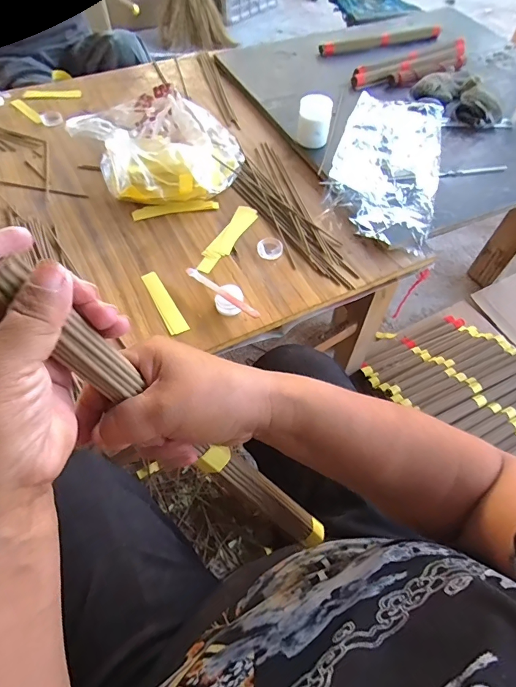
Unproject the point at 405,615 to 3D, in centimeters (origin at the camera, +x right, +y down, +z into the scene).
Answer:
(7.4, 13.7, 19.8)

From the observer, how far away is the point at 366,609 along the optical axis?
0.206 meters

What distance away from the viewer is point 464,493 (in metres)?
0.262

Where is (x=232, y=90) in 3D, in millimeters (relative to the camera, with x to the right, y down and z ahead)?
(-54, -534, 831)

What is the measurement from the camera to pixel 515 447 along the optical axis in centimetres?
70.7

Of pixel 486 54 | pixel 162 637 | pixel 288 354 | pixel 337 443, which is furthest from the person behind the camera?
pixel 486 54

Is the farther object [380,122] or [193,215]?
[380,122]

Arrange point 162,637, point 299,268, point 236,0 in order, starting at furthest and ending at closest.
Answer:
1. point 236,0
2. point 299,268
3. point 162,637

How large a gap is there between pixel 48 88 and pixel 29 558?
3.190 feet

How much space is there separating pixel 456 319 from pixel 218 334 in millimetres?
780

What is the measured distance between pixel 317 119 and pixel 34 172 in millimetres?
492

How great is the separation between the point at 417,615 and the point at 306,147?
28.04 inches

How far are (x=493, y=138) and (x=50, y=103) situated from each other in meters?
0.879

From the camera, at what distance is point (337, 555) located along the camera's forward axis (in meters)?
0.351

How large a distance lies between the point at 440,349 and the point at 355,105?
0.587 metres

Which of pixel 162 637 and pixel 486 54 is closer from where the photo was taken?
pixel 162 637

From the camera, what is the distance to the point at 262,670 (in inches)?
7.87

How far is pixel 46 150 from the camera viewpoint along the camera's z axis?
0.705 m

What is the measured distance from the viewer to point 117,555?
1.272 feet

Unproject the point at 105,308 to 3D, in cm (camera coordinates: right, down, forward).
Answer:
(-7.8, -1.8, 20.0)

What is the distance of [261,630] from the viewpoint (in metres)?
0.229

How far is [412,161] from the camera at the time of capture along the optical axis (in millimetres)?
672

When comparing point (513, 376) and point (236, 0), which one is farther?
point (236, 0)
